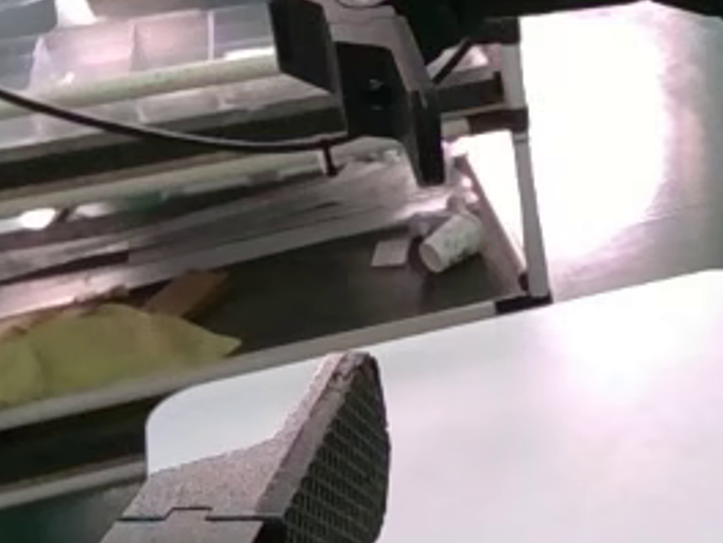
Query: Estimate the camera's range to pixel x=480, y=231. Use meters.
Result: It's about 1.873m away.
Query: does pixel x=157, y=536 exceed 0.05m in distance from the camera
(Y/N)
Result: Y
Query: please estimate depth for pixel x=527, y=470
Use meters.
Result: The depth is 0.964m.
Query: Out of pixel x=439, y=429 and pixel x=36, y=250, which one is the farther away?
Result: Pixel x=36, y=250, it's more distant.
Query: What's the z-distance of pixel x=384, y=215 from the camera? Use meters.
Result: Roughly 1.988m.
Query: Pixel x=617, y=390 — depth? Use meters.
Result: The depth is 1.026m.
